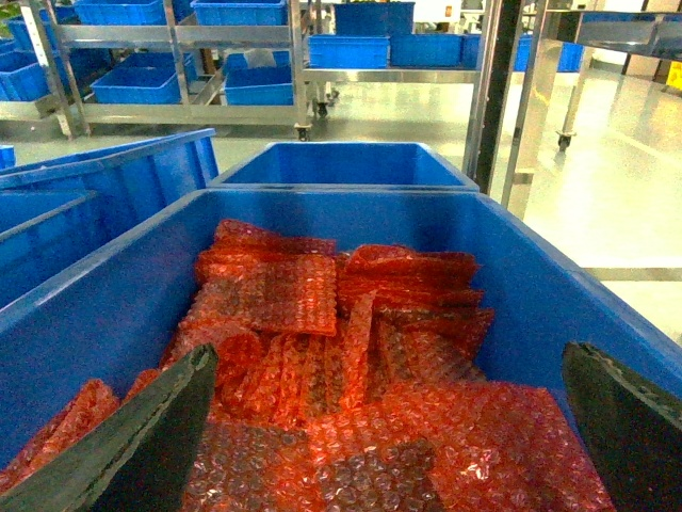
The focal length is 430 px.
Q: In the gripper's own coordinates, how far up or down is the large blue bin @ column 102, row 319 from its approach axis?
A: 4.5 in down
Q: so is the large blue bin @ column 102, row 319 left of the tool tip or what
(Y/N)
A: Y
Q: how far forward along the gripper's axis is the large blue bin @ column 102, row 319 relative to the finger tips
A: 6.3 in
